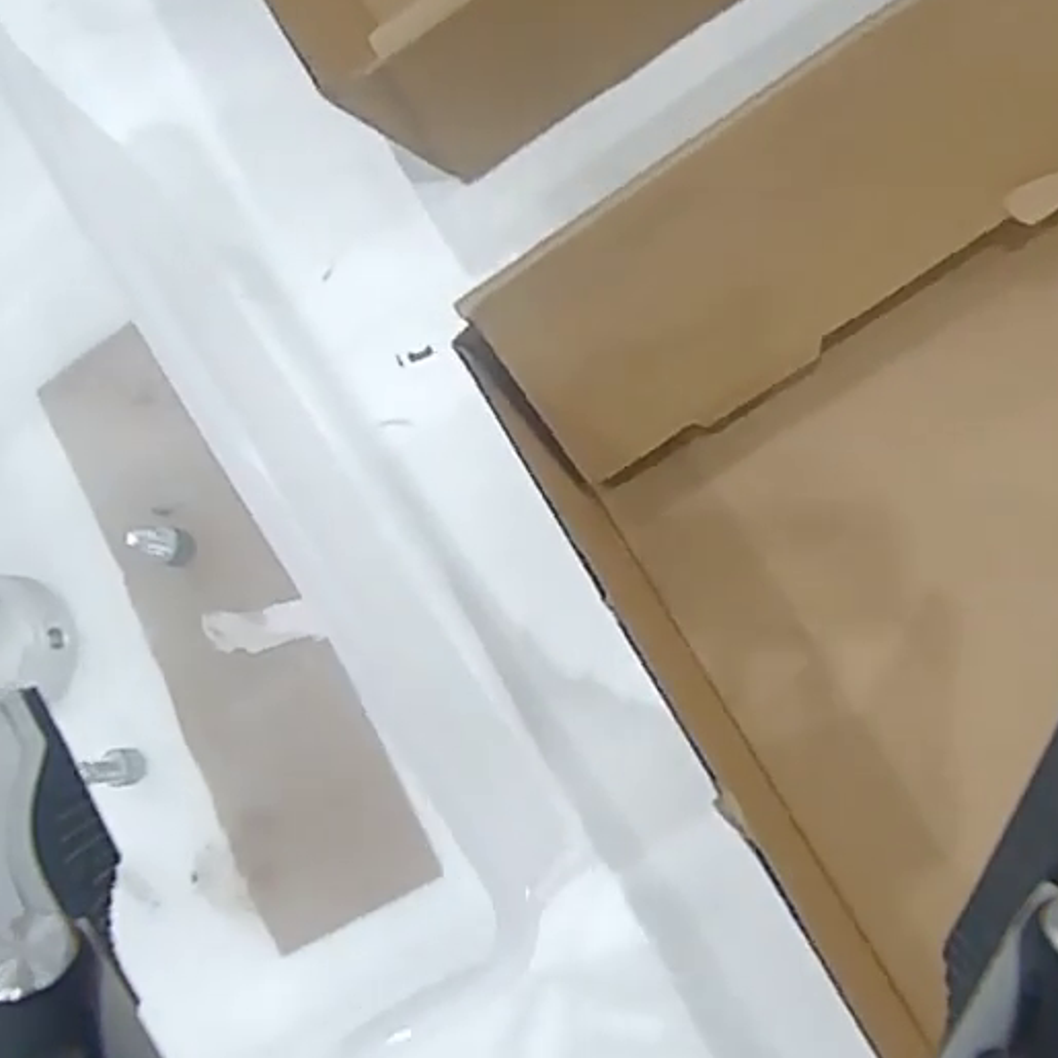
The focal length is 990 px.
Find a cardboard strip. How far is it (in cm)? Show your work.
Pixel: (286, 769)
Opposite edges: (81, 360), (360, 919)
Apparent span = sqrt((360 - 81)**2 + (919 - 360)**2) = 625 px
Actual span ~ 21.6 cm
Distance from the camera = focal length * actual span / apparent span = 990 * 21.6 / 625 = 34.2 cm
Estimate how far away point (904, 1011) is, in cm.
25.5
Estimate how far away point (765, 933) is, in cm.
27.7
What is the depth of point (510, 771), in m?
0.30
